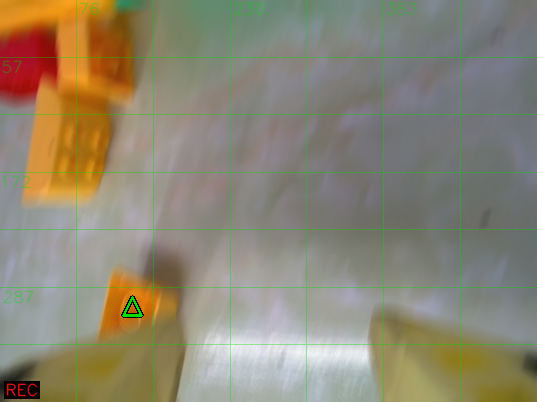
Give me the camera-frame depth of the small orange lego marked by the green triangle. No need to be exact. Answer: 163 millimeters
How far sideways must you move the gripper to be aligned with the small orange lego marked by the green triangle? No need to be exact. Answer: Left 71 millimeters
